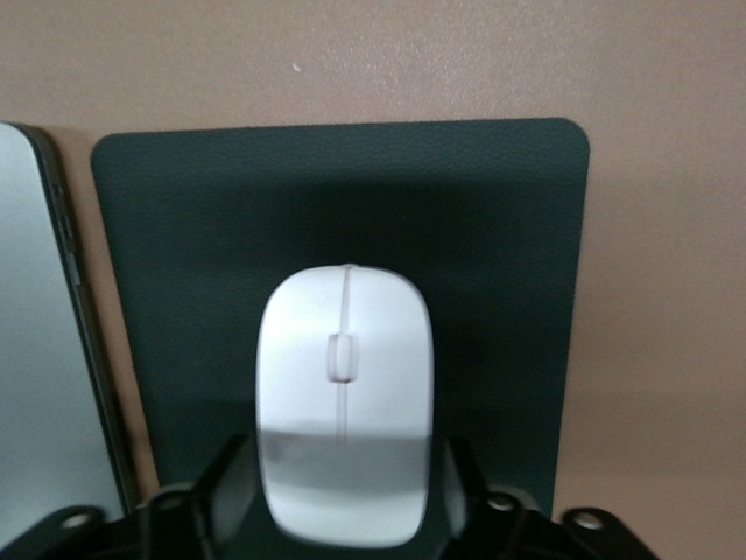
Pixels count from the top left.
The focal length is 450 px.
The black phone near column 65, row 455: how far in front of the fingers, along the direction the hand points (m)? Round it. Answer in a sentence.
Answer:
The along-axis distance from the fingertips to the black phone near column 65, row 455 works out to 0.01 metres.
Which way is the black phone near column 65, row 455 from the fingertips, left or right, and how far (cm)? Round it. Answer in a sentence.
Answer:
The left-right offset of the black phone near column 65, row 455 with respect to the end effector is 11 centimetres to the left.
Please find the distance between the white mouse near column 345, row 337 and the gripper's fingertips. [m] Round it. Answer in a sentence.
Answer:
From the fingertips, the distance to the white mouse near column 345, row 337 comes to 0.05 metres.
